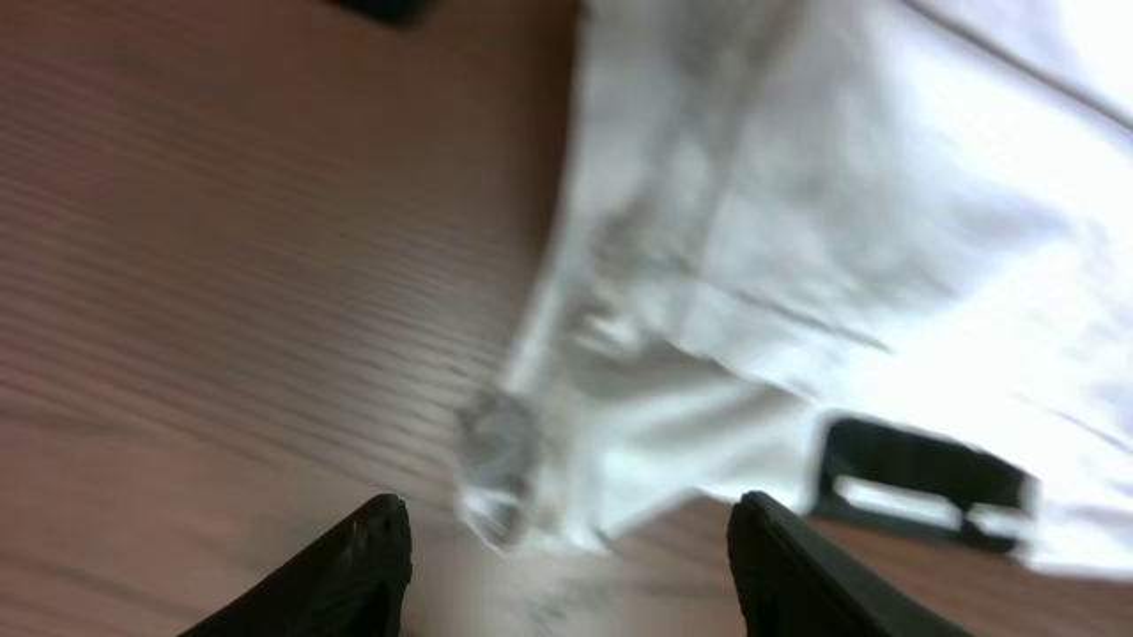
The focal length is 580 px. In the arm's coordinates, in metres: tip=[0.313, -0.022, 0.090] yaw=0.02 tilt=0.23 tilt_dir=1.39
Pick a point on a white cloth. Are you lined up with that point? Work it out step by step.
White cloth: pixel (843, 246)
Going straight down, the gripper lands at: (554, 350)
Offset right in the picture ≈ 0.093 m
Offset up in the picture ≈ 0.035 m
Picture right, in the arm's axes = (cos(yaw), sin(yaw)) = (cos(0.02), sin(0.02)) = (1.000, 0.020)
Picture up, in the arm's axes = (-sin(yaw), cos(yaw)) = (-0.020, 1.000)
Move = offset right × picture right + offset up × picture up = 0.093 × (1.000, 0.020) + 0.035 × (-0.020, 1.000) = (0.092, 0.037) m
New position = tip + move = (0.313, -0.022) + (0.092, 0.037) = (0.405, 0.015) m
Distance to move = √(0.092² + 0.037²) = 0.099 m
Lined up (within 0.02 m)? 0.099 ≥ 0.02, so no
